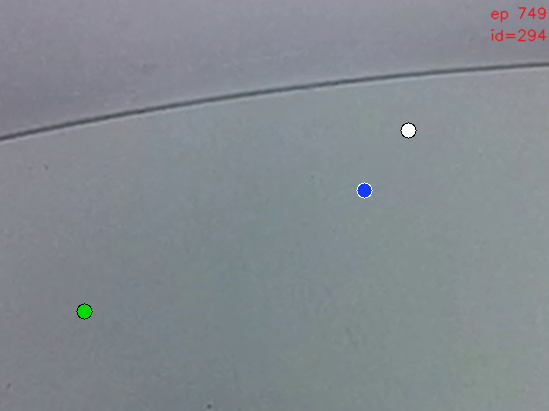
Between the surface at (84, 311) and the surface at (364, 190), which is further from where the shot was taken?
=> the surface at (364, 190)
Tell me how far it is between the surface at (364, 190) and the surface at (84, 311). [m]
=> 0.138 m
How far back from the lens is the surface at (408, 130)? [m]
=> 0.379 m
